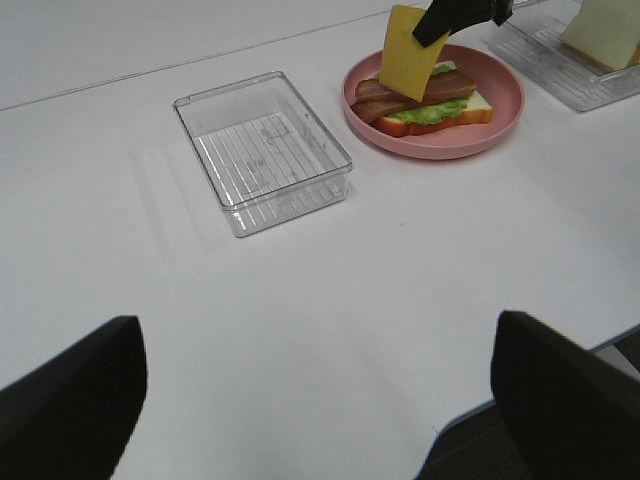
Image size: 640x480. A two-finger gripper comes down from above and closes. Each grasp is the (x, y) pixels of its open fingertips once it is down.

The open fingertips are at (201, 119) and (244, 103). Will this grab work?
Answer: No

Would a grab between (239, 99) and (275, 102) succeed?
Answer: No

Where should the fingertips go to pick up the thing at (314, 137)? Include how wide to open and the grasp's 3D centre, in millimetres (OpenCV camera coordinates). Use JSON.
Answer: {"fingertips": [[291, 138], [328, 124]], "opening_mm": 47, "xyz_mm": [-8, -97, 555]}

